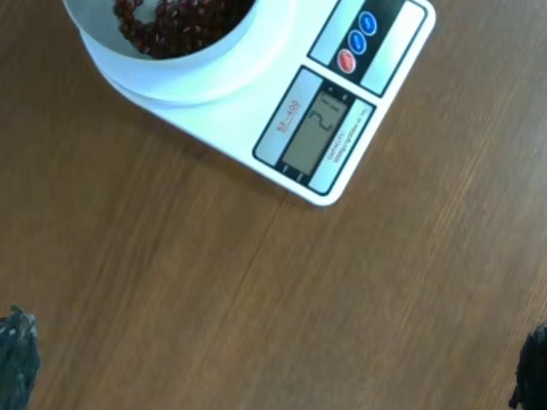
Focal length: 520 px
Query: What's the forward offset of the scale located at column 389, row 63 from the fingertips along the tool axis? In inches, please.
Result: 10.4 in
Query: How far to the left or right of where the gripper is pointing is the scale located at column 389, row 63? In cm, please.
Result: right 6.8 cm
